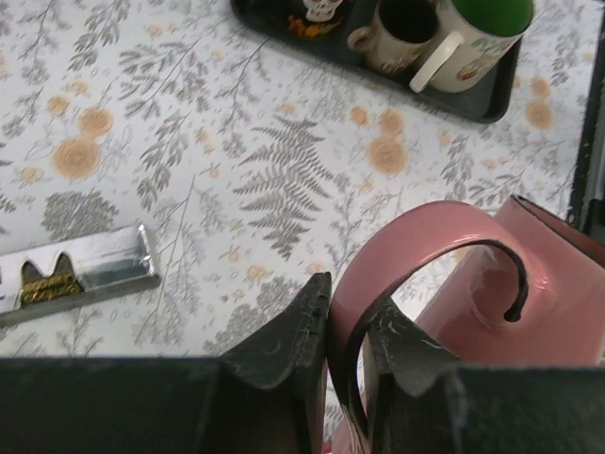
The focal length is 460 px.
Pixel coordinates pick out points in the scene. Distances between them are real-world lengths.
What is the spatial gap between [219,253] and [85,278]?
11.8cm

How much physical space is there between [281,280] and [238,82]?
221 mm

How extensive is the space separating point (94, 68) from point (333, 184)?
0.890 feet

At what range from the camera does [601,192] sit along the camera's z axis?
1.732ft

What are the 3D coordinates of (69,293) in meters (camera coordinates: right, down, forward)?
(-0.189, 0.055, 0.394)

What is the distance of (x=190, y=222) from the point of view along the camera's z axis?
1.520 feet

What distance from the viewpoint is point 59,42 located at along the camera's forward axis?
49.0 cm

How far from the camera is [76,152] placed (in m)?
0.465

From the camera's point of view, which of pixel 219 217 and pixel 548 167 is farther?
pixel 548 167

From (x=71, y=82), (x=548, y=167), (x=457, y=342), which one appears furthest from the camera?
(x=548, y=167)

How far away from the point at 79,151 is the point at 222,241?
16.1 cm

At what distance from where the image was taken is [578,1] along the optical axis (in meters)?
0.615

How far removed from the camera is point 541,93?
565 mm

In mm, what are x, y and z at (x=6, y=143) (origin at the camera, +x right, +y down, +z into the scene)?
(-275, -78, 458)

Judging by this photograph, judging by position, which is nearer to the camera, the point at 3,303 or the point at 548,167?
the point at 3,303

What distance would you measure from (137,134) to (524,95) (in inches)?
18.24

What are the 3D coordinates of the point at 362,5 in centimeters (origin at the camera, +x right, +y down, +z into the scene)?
(7.4, -26.9, 55.1)

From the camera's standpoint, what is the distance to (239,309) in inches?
17.67

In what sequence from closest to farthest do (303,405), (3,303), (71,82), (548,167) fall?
(303,405) < (3,303) < (71,82) < (548,167)

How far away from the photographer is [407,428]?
0.048m

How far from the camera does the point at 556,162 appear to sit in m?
0.543

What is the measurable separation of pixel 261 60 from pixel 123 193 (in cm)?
20.7

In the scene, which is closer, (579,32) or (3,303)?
(3,303)
